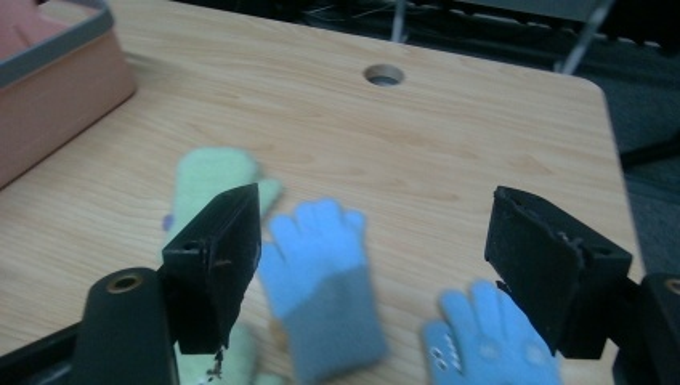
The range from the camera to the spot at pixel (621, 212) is 11.5 inches.
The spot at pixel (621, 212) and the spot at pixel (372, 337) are 9.7 inches apart.
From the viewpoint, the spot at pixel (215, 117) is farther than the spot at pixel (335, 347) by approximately 6.4 inches.
